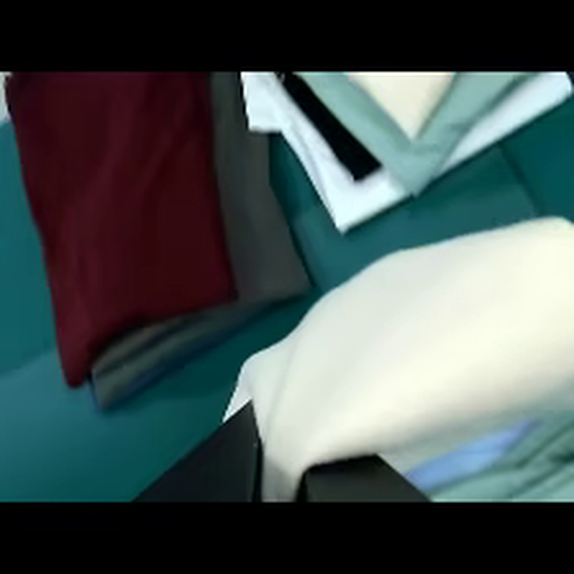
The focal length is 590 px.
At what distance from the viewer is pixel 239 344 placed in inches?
18.87

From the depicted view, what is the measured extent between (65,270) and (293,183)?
20.6cm

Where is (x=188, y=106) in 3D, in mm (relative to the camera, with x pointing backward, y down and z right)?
(-483, -175, -50)

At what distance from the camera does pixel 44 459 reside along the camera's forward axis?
0.52 m

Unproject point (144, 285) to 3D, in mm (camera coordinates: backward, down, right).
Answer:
(-436, -25, -78)

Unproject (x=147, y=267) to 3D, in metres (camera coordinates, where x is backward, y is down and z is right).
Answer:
(-0.439, -0.038, -0.076)

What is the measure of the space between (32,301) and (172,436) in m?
0.22

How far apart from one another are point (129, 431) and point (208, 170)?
0.23 meters

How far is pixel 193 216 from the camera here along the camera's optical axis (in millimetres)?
445

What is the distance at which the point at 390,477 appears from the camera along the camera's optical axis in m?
0.11

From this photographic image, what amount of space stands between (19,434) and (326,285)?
307 mm

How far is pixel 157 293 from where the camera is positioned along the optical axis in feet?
1.42

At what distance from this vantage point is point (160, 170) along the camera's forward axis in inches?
18.10

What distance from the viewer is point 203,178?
0.46m

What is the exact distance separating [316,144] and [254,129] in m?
0.06

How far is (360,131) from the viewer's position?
0.48 metres

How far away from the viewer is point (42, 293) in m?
0.58

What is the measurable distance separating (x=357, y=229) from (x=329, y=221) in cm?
2.5
